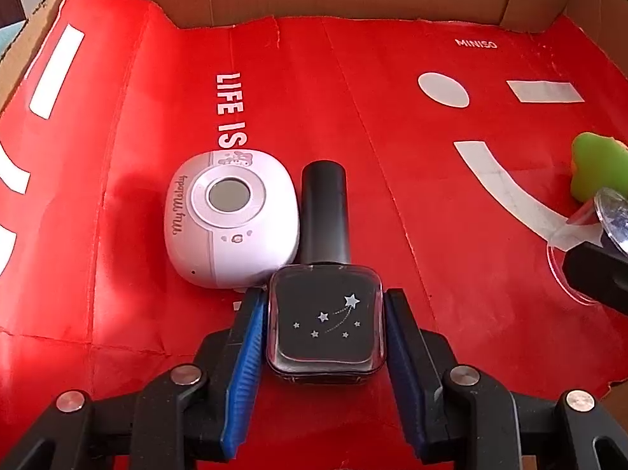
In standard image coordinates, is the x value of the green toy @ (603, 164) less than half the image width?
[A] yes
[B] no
B
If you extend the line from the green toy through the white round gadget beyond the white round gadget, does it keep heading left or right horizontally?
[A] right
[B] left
B
